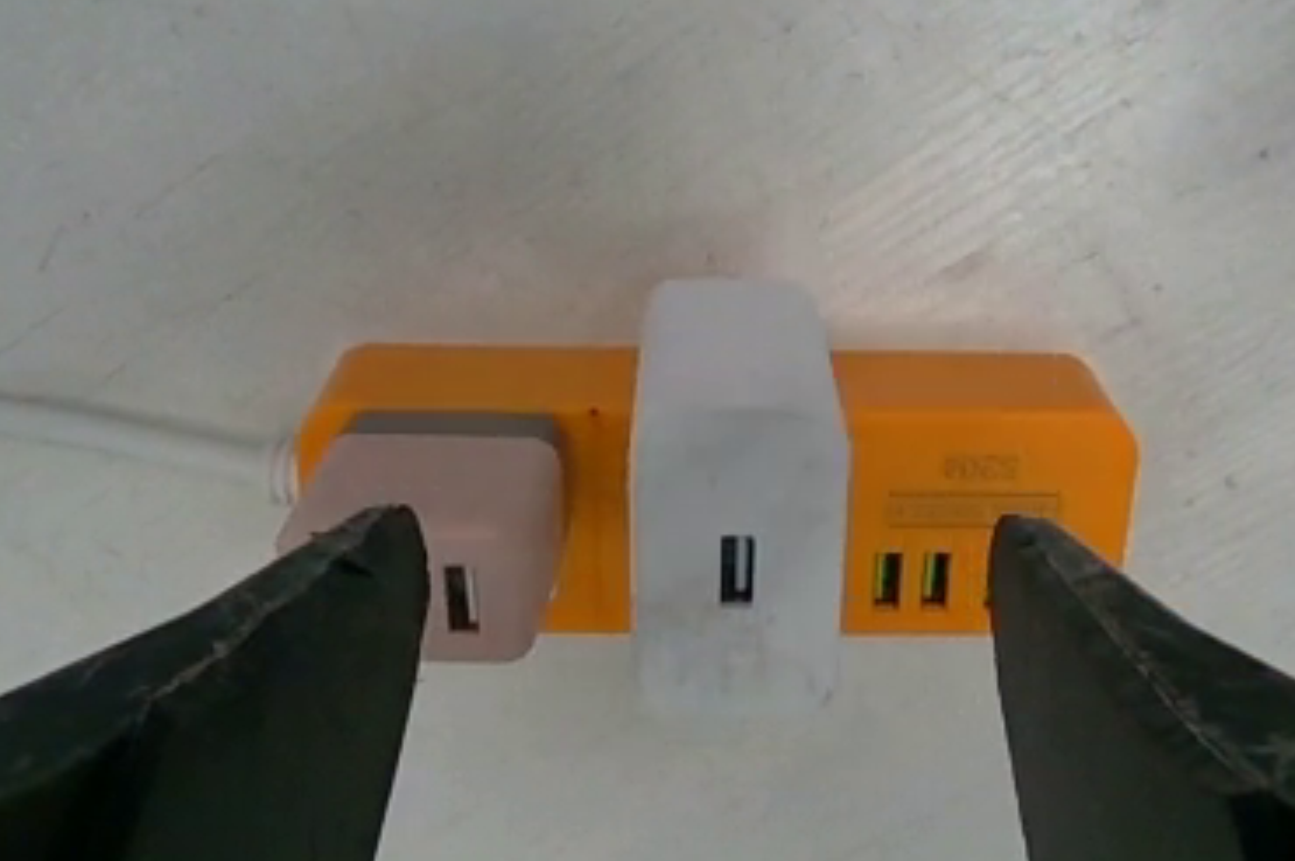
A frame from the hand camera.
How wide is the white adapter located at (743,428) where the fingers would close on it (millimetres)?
31 millimetres
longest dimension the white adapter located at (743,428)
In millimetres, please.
74 millimetres
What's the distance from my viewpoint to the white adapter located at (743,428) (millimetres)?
195 millimetres
